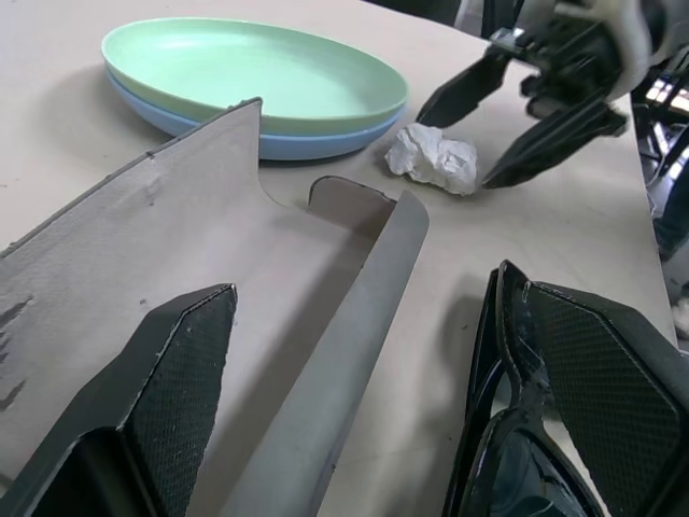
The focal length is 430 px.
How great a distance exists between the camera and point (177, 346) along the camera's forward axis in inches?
2.78

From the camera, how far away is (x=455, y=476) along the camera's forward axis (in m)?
0.13

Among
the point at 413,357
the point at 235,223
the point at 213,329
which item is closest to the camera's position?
the point at 213,329

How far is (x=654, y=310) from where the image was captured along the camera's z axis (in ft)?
0.70

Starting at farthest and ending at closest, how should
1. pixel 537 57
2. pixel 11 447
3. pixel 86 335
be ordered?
pixel 537 57, pixel 86 335, pixel 11 447

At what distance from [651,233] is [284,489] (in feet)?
0.93

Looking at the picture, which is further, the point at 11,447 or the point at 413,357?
the point at 413,357

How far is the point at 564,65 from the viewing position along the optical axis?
232 millimetres

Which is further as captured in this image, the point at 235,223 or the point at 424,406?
the point at 235,223

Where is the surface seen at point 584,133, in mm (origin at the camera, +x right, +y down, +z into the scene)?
(130, -69, 228)

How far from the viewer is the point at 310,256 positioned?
195 mm

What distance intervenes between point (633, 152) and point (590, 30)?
0.19 m

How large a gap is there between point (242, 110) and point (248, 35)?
210 millimetres

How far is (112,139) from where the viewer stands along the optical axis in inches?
9.33

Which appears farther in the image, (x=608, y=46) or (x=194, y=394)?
(x=608, y=46)

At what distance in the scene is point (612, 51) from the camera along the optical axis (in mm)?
227

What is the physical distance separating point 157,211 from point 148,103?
10.2 centimetres

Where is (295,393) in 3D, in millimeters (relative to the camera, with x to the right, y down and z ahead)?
(-13, 36, 114)

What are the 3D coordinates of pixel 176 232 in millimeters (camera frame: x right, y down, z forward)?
(-67, -11, 169)

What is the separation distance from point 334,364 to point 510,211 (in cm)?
17.7

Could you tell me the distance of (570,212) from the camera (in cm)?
26.8

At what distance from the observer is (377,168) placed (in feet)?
0.87

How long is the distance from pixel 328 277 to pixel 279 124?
0.09 meters
